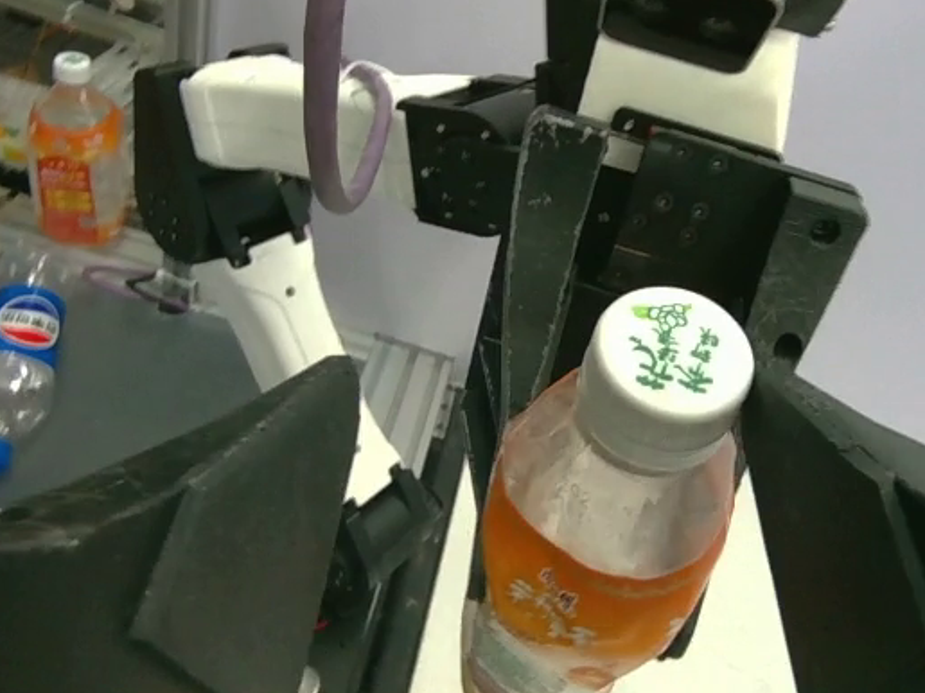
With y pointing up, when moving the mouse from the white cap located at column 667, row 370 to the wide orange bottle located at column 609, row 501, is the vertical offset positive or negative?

negative

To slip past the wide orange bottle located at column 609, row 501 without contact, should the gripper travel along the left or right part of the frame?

left

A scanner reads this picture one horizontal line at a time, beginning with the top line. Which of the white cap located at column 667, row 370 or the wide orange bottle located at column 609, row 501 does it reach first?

the white cap

